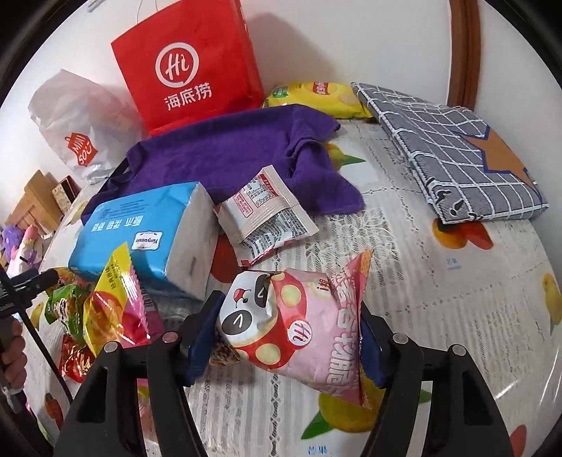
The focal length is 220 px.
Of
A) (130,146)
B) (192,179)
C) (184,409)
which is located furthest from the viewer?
(130,146)

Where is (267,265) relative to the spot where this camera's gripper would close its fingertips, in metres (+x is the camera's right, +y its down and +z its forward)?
(-0.015, -0.016, 0.043)

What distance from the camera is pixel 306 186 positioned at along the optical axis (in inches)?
7.00

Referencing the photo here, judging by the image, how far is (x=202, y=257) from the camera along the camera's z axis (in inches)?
6.39

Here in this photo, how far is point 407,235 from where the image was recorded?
0.547ft

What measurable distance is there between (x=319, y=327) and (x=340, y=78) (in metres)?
0.47

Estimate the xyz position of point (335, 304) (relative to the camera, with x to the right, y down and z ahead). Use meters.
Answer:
(0.021, 0.028, 0.087)

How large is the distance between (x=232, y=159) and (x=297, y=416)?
11.38 inches

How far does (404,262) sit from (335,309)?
100 mm

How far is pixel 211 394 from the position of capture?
0.11 metres

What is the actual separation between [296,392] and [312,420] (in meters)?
0.02

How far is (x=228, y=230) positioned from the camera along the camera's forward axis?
0.597 feet

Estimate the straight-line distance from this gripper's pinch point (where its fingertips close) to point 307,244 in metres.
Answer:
0.06

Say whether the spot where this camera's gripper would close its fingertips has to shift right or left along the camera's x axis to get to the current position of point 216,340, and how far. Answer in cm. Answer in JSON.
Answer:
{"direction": "left", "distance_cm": 3.3}

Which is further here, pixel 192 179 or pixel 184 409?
pixel 192 179

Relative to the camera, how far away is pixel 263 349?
0.08 m

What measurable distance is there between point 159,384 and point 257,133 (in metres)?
0.34

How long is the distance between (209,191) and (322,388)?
17.1 cm

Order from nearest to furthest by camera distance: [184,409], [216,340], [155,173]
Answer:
[184,409]
[216,340]
[155,173]

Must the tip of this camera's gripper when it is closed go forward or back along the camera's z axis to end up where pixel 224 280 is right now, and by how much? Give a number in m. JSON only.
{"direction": "forward", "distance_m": 0.040}

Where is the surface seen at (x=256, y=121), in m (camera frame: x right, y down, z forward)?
(-0.047, -0.190, 0.309)

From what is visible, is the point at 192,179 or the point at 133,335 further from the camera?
the point at 192,179

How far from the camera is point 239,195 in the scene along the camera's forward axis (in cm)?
16.2

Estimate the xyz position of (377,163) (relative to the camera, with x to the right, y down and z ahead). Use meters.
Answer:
(0.108, -0.089, 0.229)

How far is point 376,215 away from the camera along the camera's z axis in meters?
0.18

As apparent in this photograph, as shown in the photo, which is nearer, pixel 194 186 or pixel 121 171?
pixel 194 186

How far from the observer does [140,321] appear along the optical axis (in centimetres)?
10.2
